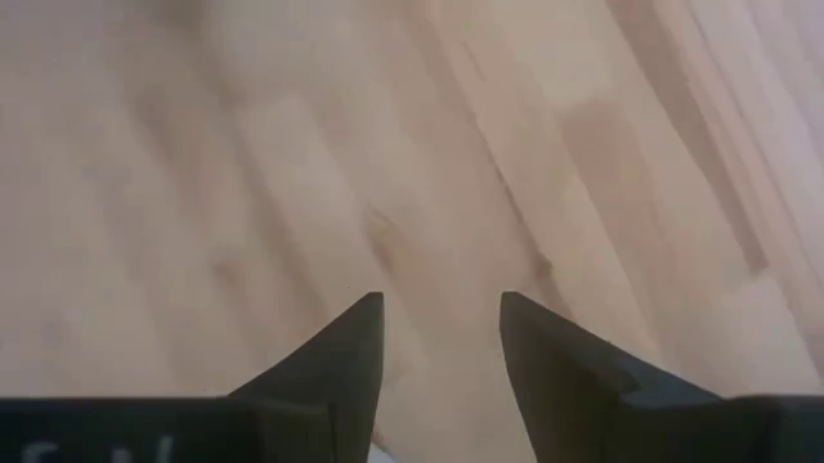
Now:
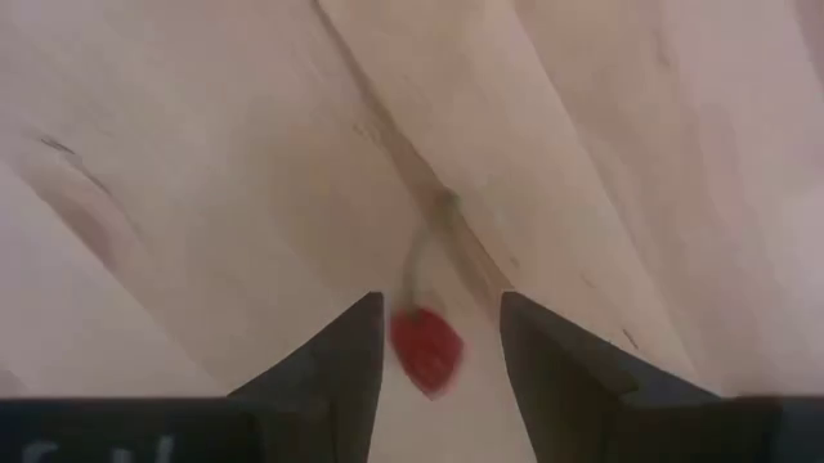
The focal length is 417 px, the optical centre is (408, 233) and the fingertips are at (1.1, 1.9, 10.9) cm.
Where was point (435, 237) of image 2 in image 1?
[538, 286]
